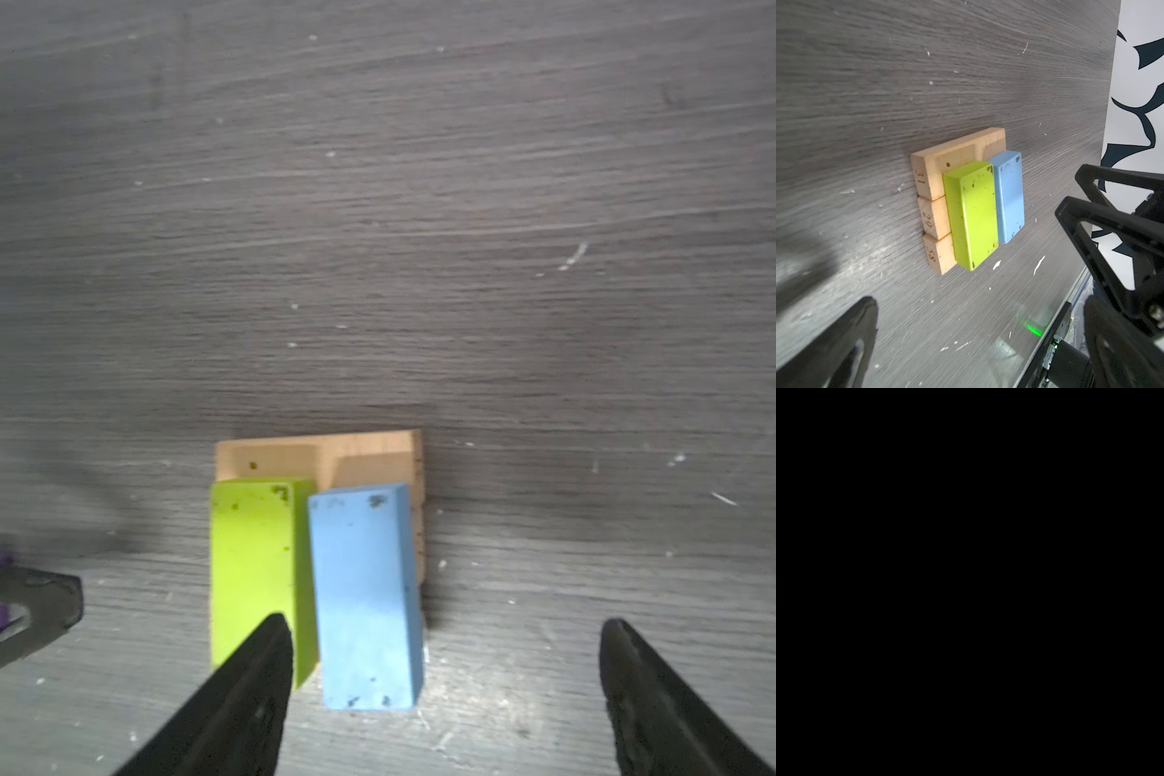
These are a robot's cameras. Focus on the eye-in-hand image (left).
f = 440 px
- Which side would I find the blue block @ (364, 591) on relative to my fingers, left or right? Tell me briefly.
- I'm going with left.
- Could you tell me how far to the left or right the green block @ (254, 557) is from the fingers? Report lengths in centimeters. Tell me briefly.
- Should be 6.1 cm left.
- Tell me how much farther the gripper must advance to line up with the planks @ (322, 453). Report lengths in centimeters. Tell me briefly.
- The planks @ (322, 453): 6.5 cm.
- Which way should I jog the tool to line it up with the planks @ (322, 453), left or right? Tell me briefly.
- I'm going with left.
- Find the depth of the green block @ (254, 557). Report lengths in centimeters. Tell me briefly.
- About 14.1 cm.
